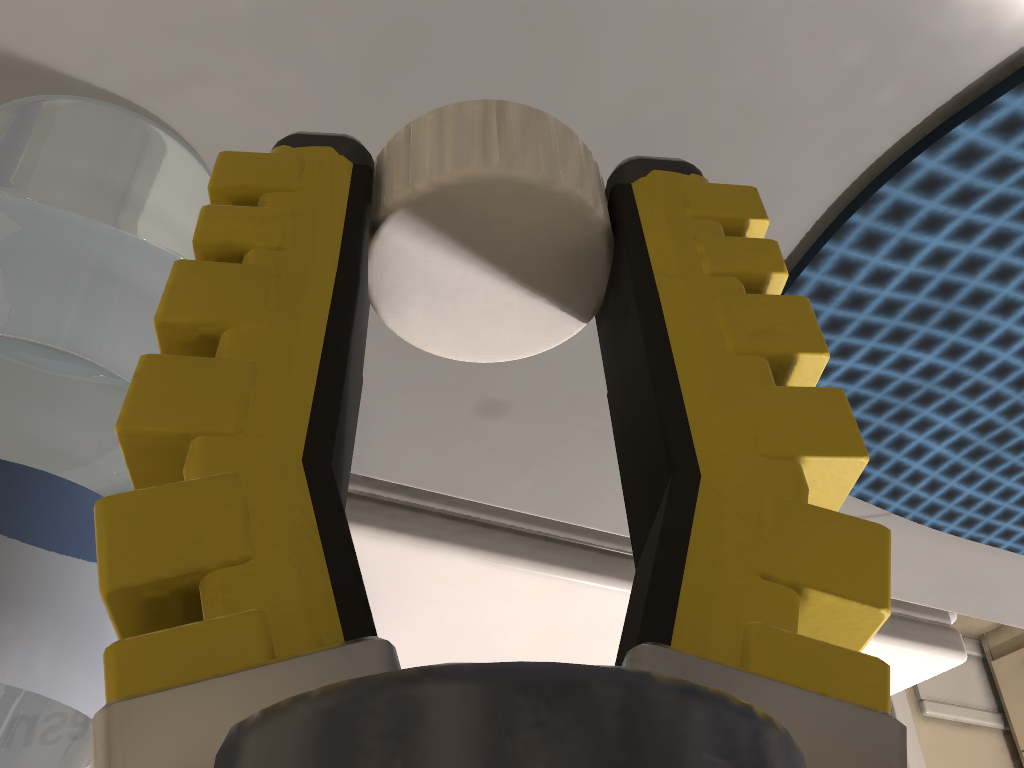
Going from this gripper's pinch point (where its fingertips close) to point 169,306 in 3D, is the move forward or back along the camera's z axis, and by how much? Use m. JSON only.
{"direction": "back", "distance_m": 0.024}

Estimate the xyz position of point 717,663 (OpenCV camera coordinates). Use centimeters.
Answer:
(1.6, 2.2, 7.6)

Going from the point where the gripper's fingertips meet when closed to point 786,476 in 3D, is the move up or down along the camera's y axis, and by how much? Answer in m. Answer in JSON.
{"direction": "down", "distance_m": 0.021}

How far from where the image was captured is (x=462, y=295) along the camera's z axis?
126 mm

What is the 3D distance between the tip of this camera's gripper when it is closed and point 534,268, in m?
0.006

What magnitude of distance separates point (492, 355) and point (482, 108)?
1.32 inches

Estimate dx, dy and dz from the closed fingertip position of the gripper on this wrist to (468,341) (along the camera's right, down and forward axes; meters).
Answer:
(-0.003, 0.006, 0.010)

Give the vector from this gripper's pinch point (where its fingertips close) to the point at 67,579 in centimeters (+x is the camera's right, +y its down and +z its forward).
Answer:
(-7.4, 4.6, 4.4)

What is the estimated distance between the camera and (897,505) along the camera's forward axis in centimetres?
38.6

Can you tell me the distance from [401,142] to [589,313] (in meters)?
0.033

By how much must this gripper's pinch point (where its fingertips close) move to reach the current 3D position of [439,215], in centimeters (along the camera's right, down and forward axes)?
(-0.6, -0.8, -0.6)

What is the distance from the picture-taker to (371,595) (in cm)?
45.0

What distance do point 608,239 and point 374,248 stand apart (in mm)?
29

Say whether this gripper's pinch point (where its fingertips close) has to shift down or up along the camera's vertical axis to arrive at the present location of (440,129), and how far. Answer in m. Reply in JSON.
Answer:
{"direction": "up", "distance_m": 0.020}

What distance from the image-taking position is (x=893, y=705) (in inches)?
93.40

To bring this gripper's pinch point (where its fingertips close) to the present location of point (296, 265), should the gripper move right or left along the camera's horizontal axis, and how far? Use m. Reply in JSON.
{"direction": "left", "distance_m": 0.021}

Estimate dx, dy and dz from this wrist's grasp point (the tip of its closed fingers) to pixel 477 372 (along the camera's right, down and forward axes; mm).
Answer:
(-9, 8, 196)

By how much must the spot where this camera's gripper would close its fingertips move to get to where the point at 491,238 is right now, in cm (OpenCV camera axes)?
(0.0, -0.6, -0.3)

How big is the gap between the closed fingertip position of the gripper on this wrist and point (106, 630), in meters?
0.101

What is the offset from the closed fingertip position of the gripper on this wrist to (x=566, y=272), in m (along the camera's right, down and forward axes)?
(0.010, -0.002, 0.002)
